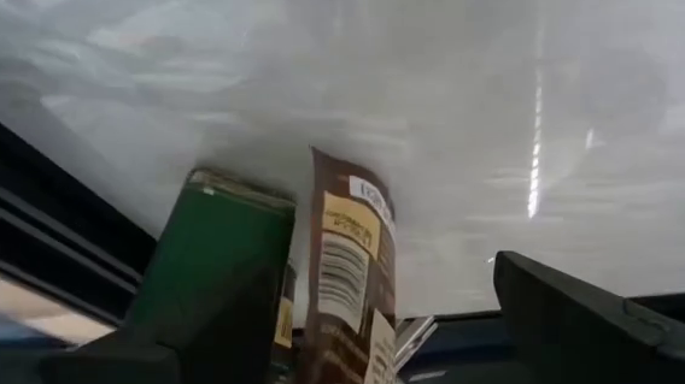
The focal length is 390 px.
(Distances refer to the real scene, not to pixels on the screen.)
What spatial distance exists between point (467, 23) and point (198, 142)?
10.1 centimetres

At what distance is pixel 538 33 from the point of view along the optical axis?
0.339 ft

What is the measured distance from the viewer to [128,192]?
0.167 meters

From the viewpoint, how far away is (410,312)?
9.90 inches

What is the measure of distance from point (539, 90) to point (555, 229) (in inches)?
3.24

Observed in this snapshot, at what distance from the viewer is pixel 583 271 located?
7.94 inches

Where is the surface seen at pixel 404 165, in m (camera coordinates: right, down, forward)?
(0.024, -0.010, 0.149)

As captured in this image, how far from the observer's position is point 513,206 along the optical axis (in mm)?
164

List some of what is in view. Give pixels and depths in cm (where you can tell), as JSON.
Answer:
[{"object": "brown-filled jar", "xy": [349, 293], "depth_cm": 10.5}, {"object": "green-lid jar", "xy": [217, 281]}]

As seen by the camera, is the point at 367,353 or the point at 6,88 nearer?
the point at 367,353

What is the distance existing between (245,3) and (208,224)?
2.58 inches

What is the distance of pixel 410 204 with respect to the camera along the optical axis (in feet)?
0.550

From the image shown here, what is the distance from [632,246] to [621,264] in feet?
0.058

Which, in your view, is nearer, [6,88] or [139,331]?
[139,331]

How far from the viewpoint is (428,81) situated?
119 mm

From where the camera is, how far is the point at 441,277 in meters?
0.217

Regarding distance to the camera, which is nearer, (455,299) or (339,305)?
(339,305)

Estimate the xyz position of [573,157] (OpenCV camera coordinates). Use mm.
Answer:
(83, -13, 138)
